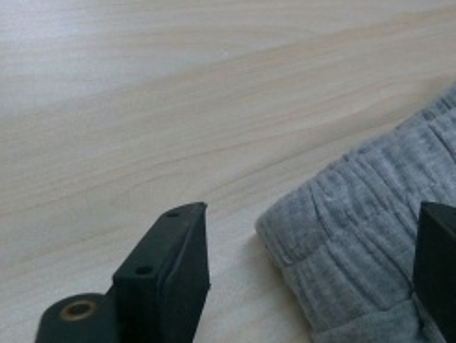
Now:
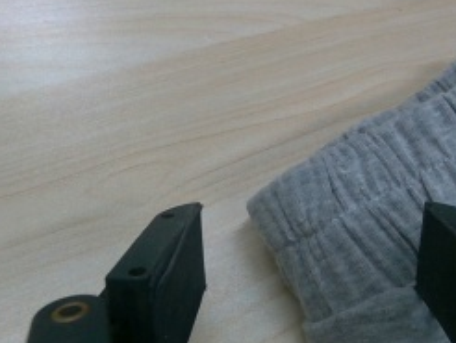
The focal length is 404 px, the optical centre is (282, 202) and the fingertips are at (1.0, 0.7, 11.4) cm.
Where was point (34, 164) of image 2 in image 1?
[63, 174]
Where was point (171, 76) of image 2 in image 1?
[190, 90]
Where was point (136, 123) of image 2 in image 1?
[158, 135]
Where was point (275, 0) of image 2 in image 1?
[287, 14]
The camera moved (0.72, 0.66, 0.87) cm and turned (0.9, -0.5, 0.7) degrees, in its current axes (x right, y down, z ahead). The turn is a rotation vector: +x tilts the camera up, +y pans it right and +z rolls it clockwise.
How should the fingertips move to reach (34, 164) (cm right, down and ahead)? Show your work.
Same point in image 1: (63, 174)
Lens distortion: small
Corrected for the turn = (63, 174) rotated by (-0.9, 0.5, -0.7) degrees = (67, 183)
Disparity in x = 67 - 34 = 33 px
Pixels from centre = 67 - 282 = -215 px
Depth = (focal length * move right - pixels from centre * move ahead) / disparity = (404 * 0.72 - (-215) * 0.87) / 33 = (290.88 - (-187.05)) / 33 = 477.93 / 33 = 14.5 cm
Right of the camera = (x - centre x) * depth / focal length = (34 - 282) * 14.5 / 404 = -8.9 cm
Down from the camera = (y - centre y) * depth / focal length = (164 - 202) * 14.5 / 404 = -1.4 cm
Offset = (right, down, depth) - fingertips = (-8.9, -1.4, 14.5) - (1.0, 0.7, 11.4) = (-9.9, -2.1, 3.1) cm
Between the fingers? no
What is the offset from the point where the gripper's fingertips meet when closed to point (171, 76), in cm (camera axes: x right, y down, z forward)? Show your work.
Same point in image 1: (190, 90)
Lens distortion: small
Corrected for the turn = (190, 90) rotated by (-0.9, 0.5, -0.7) degrees = (193, 98)
Disparity in x = 193 - 171 = 22 px
Pixels from centre = 193 - 282 = -89 px
Depth = (focal length * move right - pixels from centre * move ahead) / disparity = (404 * 0.72 - (-89) * 0.87) / 22 = (290.88 - (-77.43)) / 22 = 368.31 / 22 = 16.7 cm
Right of the camera = (x - centre x) * depth / focal length = (171 - 282) * 16.7 / 404 = -4.6 cm
Down from the camera = (y - centre y) * depth / focal length = (76 - 202) * 16.7 / 404 = -5.2 cm
Offset = (right, down, depth) - fingertips = (-4.6, -5.2, 16.7) - (1.0, 0.7, 11.4) = (-5.6, -5.9, 5.3) cm
Between the fingers? no
